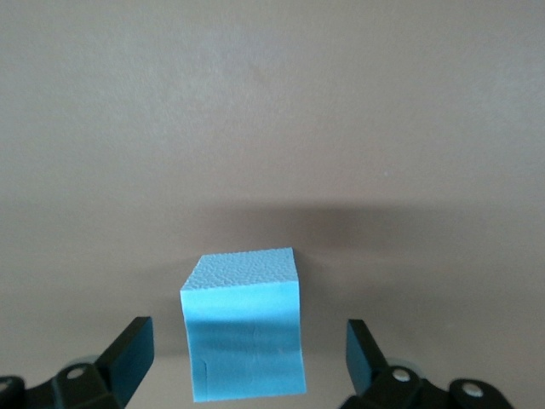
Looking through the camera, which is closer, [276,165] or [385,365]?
[385,365]

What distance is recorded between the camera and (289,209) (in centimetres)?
21.3

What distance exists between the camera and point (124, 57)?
0.199 m

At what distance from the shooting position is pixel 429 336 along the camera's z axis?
22.8cm

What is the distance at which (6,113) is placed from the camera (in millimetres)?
202

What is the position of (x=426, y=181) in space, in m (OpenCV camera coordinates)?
(0.098, -0.015, 0.212)

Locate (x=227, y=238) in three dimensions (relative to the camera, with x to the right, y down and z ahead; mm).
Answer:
(-31, 21, 216)

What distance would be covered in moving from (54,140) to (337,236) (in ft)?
0.622

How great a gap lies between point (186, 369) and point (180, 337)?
2.4cm

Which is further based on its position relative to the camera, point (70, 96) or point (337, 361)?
point (337, 361)

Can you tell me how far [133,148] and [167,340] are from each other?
131mm

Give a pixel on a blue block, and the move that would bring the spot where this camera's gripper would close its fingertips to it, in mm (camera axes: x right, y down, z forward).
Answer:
(244, 336), offset (-3, 3, -6)

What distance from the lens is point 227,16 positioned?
0.196 meters

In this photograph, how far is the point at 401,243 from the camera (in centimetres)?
21.8

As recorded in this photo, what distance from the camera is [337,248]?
21.8 centimetres

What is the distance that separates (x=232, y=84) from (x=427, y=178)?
0.448ft

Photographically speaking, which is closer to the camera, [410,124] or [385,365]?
[385,365]

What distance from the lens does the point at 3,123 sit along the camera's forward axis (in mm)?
203
